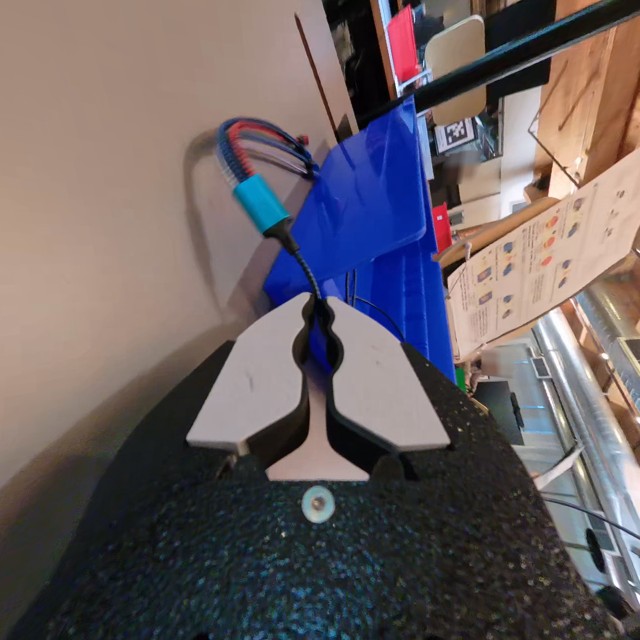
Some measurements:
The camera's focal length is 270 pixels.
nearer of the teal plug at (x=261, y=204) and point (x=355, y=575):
Point (x=355, y=575).
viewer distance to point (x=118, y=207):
10.4 cm.
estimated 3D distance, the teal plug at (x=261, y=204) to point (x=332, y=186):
13.3 cm.
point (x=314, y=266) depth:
16.0 cm.
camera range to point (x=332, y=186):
23.3 cm.
